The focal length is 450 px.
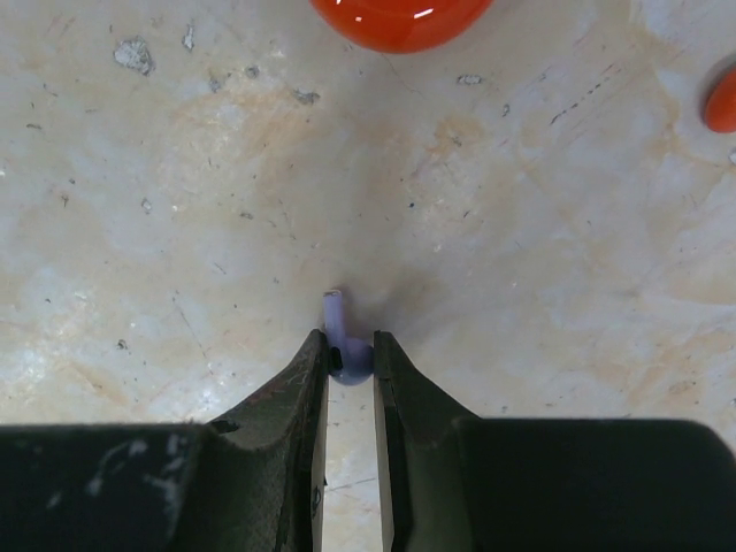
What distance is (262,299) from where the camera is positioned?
14.5 centimetres

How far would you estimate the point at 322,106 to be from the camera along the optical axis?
0.119 metres

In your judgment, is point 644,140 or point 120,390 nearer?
point 644,140

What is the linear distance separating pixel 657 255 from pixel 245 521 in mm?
146

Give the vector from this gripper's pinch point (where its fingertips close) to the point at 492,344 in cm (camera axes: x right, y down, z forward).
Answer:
(4.7, 0.2, 0.8)

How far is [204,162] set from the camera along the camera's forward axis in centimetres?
12.4

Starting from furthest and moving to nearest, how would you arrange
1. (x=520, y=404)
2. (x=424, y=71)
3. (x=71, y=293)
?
(x=520, y=404)
(x=71, y=293)
(x=424, y=71)

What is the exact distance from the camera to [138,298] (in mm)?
142

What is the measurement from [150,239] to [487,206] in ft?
0.330

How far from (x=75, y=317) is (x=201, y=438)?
13.5cm

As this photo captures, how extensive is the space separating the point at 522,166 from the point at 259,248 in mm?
81

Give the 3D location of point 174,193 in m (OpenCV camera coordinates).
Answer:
(-0.055, -0.024, 0.127)

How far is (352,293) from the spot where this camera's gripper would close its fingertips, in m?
0.016

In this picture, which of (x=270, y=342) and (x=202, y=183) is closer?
(x=202, y=183)

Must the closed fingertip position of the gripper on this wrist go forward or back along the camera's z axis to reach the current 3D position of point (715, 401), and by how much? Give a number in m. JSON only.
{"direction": "forward", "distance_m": 0.027}

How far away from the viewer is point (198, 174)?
0.411 ft

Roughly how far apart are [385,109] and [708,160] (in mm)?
96

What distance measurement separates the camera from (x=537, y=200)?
134 mm

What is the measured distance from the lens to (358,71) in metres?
0.115

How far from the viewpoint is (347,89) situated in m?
0.117

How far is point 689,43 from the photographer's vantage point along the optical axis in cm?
11.6

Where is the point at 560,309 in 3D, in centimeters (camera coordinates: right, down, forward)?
(6.5, 1.0, 15.2)

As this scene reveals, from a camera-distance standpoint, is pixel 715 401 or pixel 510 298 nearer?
pixel 510 298

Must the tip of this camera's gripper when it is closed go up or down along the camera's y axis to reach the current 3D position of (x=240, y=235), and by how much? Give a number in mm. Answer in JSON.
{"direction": "up", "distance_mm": 33}

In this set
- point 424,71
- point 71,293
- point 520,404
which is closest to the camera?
point 424,71

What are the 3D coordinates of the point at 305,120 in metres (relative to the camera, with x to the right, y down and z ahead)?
(-0.017, -0.043, 0.120)

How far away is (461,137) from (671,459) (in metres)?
0.106
